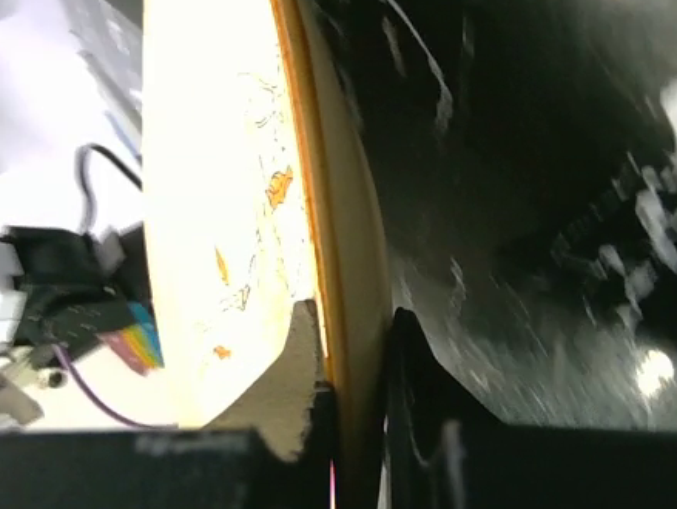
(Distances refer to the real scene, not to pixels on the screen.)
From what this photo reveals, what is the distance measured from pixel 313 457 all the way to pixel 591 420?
0.08 meters

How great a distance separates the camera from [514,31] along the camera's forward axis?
9.2 centimetres

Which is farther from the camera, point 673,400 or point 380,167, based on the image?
point 380,167

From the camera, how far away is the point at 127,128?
60.6 cm

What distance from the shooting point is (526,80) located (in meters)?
0.10

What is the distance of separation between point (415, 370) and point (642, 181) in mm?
46

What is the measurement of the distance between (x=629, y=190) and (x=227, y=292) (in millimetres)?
151

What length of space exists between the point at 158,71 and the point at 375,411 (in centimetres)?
16.6

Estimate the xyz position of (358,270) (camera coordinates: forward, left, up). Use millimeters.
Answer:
(103, -4, -3)

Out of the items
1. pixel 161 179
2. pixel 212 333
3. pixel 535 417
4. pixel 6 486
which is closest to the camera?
pixel 6 486

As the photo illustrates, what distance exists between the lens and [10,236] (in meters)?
0.45

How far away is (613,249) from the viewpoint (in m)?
0.10

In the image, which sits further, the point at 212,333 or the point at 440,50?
the point at 212,333

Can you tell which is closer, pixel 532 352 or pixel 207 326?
pixel 532 352

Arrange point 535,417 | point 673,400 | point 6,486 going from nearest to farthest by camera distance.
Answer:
point 6,486 < point 673,400 < point 535,417

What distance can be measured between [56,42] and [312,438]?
0.70 m

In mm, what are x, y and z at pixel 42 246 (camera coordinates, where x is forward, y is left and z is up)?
(459, 220, 7)

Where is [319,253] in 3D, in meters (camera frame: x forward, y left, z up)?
(0.096, 0.003, 0.000)

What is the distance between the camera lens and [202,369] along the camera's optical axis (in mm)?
237

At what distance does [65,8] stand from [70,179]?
8.99 inches

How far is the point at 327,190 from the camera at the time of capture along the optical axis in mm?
98

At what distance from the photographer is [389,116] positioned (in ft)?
0.46

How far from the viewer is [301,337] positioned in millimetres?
117
